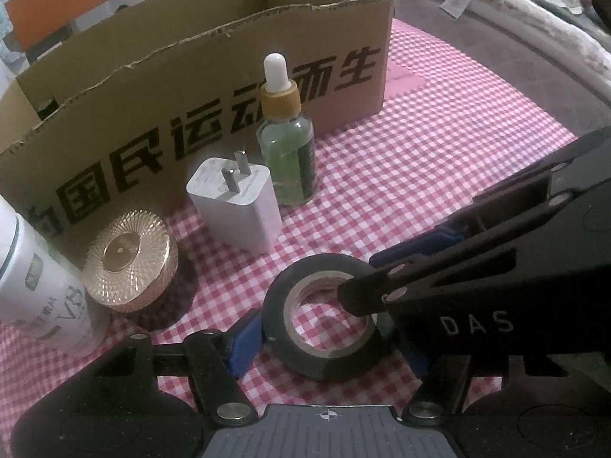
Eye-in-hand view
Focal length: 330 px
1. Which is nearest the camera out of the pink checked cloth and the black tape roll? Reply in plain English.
Closer: the black tape roll
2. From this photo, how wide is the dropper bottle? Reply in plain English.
About 2.9cm across.
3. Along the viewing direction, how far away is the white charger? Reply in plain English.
It's 15.1cm away.
